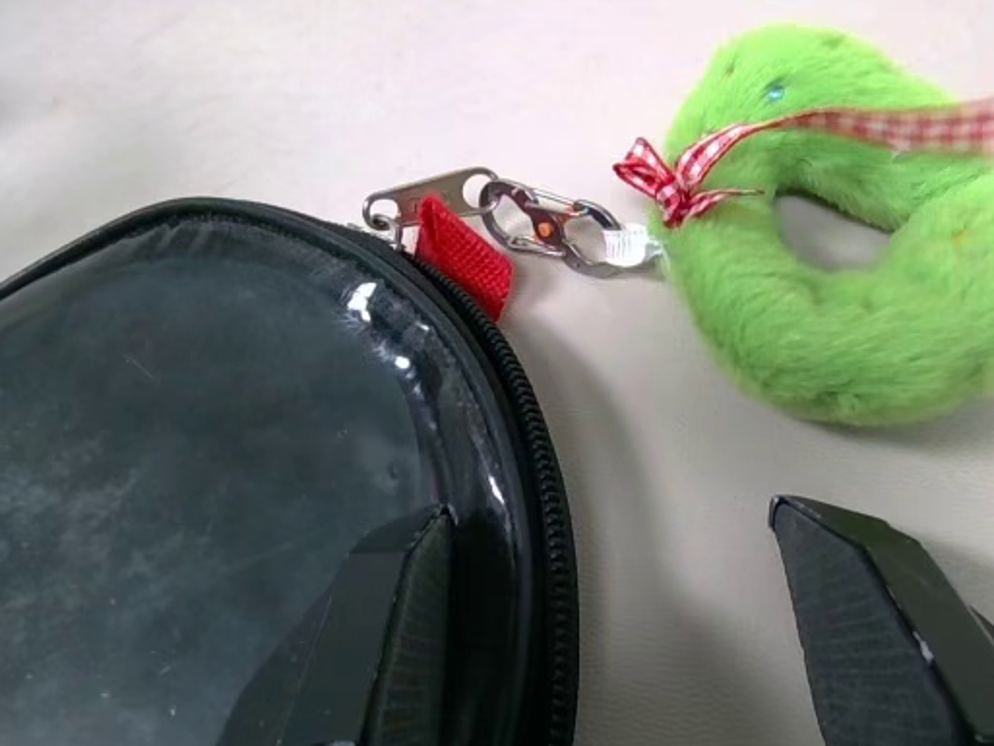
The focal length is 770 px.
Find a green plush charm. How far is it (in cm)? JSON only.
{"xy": [907, 336], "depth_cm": 9.5}
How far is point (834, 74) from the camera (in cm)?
11.8
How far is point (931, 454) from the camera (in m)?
0.111
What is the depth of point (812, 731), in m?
0.094
